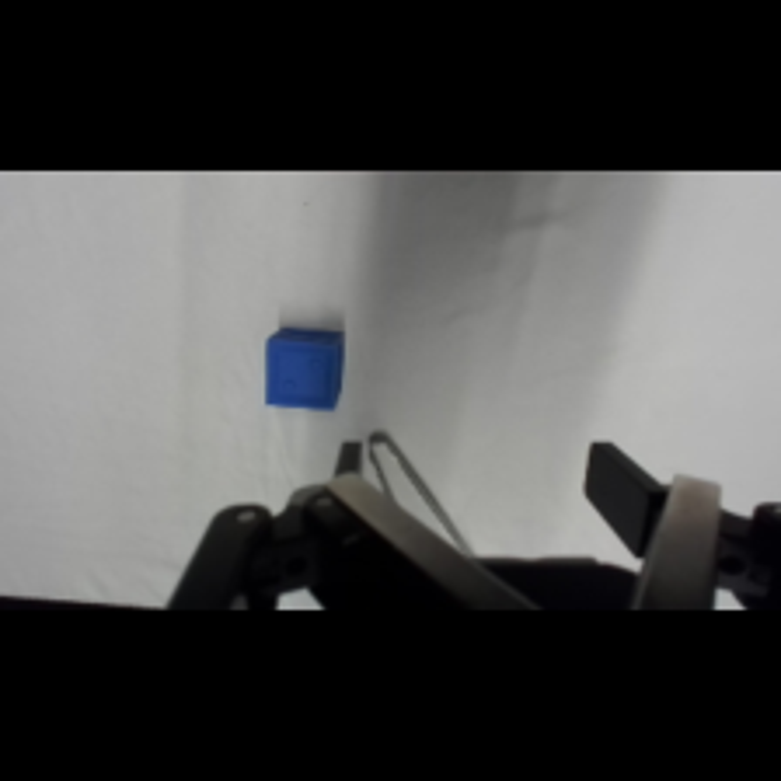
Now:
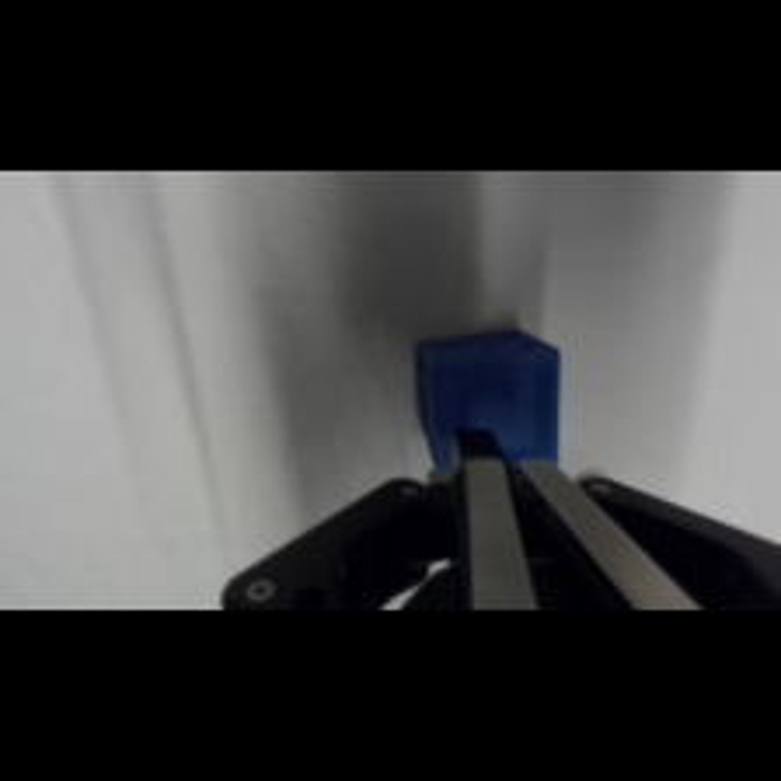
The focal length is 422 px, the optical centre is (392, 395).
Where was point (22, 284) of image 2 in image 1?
[54, 245]
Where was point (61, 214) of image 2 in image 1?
[85, 212]
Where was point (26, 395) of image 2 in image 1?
[41, 309]
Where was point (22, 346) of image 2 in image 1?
[45, 280]
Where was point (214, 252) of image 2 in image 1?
[169, 251]
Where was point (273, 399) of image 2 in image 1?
[191, 343]
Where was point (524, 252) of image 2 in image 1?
[349, 289]
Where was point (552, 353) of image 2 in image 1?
[338, 347]
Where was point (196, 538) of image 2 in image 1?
[128, 420]
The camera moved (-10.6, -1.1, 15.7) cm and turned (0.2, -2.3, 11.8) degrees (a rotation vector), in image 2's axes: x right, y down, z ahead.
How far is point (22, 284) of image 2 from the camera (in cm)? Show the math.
Same point in image 1: (54, 245)
Lens distortion: small
Without the rotation = (54, 245) rotated by (-0.2, 2.3, -11.8) degrees = (59, 320)
Parallax in x = 59 − 22 = 37 px
Pixels from centre = 59 − 392 = -333 px
Depth = (focal length × move right − pixels from centre × move ahead) / parallax = (422 × (-10.6) − (-333) × 15.7) / 37 = (-4473.2 − (-5228.1)) / 37 = 754.9 / 37 = 20.4 cm
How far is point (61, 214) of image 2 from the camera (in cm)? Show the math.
Same point in image 1: (85, 212)
Lens distortion: small
Without the rotation = (85, 212) rotated by (-0.2, 2.3, -11.8) degrees = (81, 282)
Parallax in y = 282 − 214 = 68 px
Pixels from centre = 282 − 395 = -113 px
Depth = (focal length × move down − pixels from centre × move ahead) / parallax = (422 × (-1.1) − (-113) × 15.7) / 68 = (-464.2 − (-1774.1)) / 68 = 1309.9 / 68 = 19.3 cm
